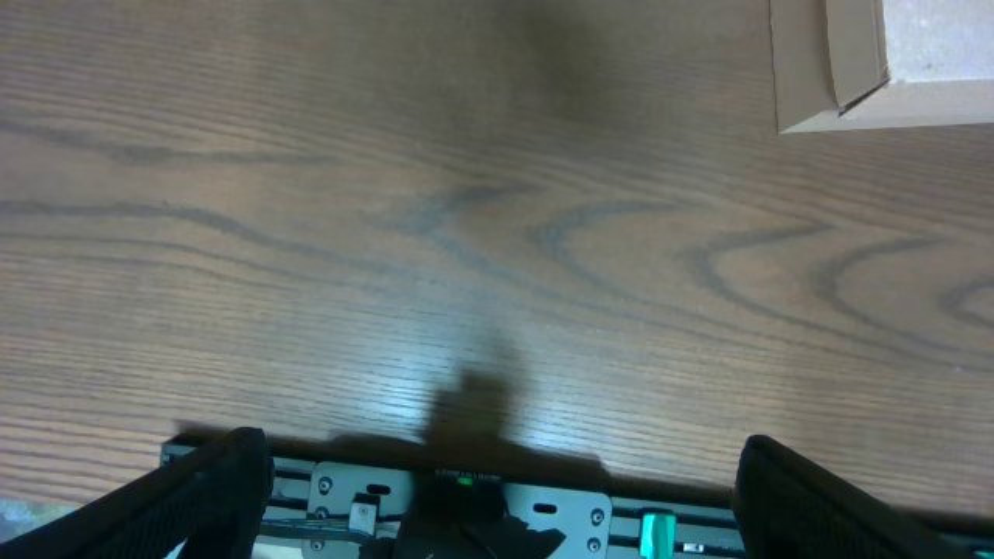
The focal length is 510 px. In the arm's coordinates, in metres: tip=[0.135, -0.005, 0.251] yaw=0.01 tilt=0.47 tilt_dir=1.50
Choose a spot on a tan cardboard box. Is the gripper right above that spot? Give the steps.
Tan cardboard box: pixel (881, 61)
Going straight down, the gripper lands at: (483, 333)
Error right in the image ≈ 0.209 m
Error up in the image ≈ 0.154 m
Image right, in the arm's axes = (cos(yaw), sin(yaw)) = (cos(0.01), sin(0.01)) = (1.000, 0.010)
Image up, in the arm's axes = (-sin(yaw), cos(yaw)) = (-0.010, 1.000)
Move = error right * image right + error up * image up = 0.209 * (1.000, 0.010) + 0.154 * (-0.010, 1.000) = (0.207, 0.156) m
Goal = tip + move = (0.135, -0.005) + (0.207, 0.156) = (0.342, 0.151) m
Length of the move = sqrt(0.207^2 + 0.156^2) = 0.259 m
Lined up (within 0.02 m)? 0.259 >= 0.02, so no
